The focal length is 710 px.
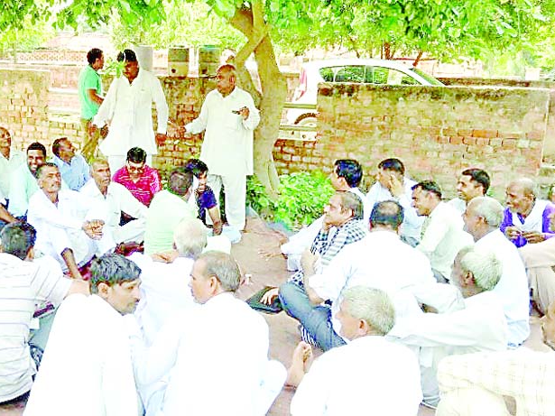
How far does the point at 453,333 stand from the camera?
4.32 m

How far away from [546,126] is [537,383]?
681 cm

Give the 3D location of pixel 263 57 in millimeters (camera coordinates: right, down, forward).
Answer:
(-180, -1857, 8800)

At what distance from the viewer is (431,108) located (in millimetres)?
9556

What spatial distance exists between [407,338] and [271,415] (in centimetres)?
95

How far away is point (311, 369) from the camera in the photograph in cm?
342

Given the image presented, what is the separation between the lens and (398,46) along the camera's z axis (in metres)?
18.0

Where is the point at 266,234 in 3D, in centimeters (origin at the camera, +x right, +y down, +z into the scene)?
(-13, 31, 856)

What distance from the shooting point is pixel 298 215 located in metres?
8.92

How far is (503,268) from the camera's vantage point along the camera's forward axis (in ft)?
15.9

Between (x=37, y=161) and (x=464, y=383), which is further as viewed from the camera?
(x=37, y=161)

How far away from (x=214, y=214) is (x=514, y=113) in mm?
4349

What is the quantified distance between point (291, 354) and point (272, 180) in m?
4.28

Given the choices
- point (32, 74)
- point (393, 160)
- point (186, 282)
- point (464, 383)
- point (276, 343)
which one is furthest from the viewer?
point (32, 74)

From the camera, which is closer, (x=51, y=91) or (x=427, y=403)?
(x=427, y=403)

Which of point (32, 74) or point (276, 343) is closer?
point (276, 343)

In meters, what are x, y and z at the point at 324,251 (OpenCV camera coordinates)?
(0.35, 0.32, 5.38)

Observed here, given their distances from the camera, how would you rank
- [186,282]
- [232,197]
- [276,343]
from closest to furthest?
[186,282], [276,343], [232,197]

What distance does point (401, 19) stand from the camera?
21.4 feet

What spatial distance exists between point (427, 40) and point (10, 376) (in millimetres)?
5431

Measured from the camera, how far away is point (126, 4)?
5.23 m

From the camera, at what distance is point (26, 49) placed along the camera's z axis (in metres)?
27.7

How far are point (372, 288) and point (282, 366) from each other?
108 centimetres
